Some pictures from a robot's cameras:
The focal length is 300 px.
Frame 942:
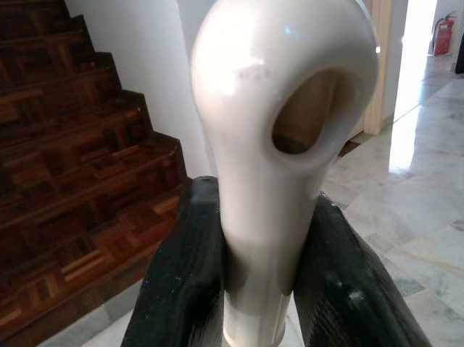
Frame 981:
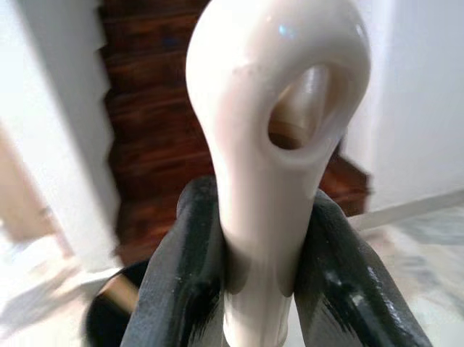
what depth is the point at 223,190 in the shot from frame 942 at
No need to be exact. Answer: It's 6 centimetres away.
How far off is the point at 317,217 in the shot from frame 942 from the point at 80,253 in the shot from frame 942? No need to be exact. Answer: About 105 centimetres apart.
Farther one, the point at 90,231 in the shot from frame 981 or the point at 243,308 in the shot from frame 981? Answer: The point at 90,231 in the shot from frame 981, it's more distant.
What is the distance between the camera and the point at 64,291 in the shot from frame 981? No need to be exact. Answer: Approximately 111 centimetres.
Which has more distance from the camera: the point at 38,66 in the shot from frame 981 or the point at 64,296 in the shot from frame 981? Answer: the point at 64,296 in the shot from frame 981
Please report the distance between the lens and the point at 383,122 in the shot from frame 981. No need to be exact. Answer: I'd say 95 centimetres.
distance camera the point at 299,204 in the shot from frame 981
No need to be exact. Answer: The point at 299,204 in the shot from frame 981 sits about 6 centimetres away.
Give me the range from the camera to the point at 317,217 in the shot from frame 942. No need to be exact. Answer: Close to 7 centimetres.
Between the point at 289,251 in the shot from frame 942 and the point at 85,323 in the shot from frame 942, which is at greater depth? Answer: Farther: the point at 85,323 in the shot from frame 942
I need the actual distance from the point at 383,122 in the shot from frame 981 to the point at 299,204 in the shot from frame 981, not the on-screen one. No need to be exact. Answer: It's about 102 centimetres.
